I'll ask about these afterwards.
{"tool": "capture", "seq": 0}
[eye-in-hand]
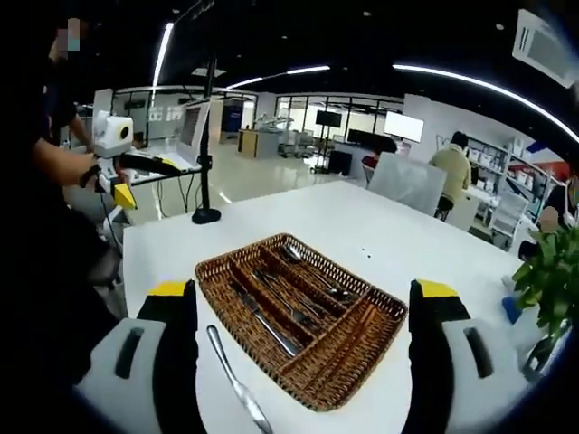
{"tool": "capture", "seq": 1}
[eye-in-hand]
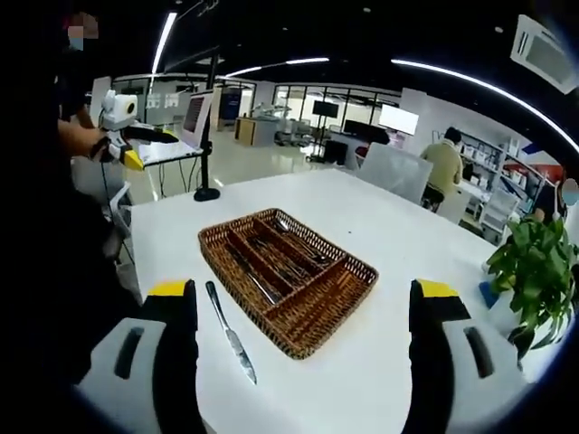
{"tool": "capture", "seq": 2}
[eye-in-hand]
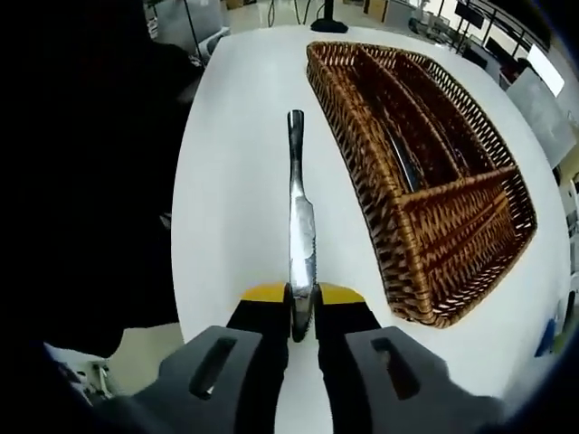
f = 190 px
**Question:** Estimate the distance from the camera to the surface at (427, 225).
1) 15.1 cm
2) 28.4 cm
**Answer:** 1)

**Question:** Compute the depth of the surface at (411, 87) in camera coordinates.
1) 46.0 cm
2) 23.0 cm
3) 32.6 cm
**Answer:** 2)

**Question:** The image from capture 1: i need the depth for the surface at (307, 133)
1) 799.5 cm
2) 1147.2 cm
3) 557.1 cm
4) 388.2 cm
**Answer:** 3)

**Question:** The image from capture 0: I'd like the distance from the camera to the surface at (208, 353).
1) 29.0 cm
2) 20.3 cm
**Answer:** 2)

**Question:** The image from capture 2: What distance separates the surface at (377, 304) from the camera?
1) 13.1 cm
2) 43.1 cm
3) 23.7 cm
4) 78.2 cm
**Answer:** 1)

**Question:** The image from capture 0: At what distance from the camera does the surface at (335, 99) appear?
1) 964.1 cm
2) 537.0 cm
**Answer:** 2)

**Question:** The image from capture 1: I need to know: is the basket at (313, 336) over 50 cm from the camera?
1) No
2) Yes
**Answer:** 1)

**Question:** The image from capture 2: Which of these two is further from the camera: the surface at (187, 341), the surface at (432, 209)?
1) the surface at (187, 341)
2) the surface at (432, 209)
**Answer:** 2)

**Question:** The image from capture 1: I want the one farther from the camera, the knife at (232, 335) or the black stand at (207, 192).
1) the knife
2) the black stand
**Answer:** 2)

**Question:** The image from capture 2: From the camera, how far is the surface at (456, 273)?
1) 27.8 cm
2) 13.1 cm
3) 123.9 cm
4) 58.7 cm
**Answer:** 2)

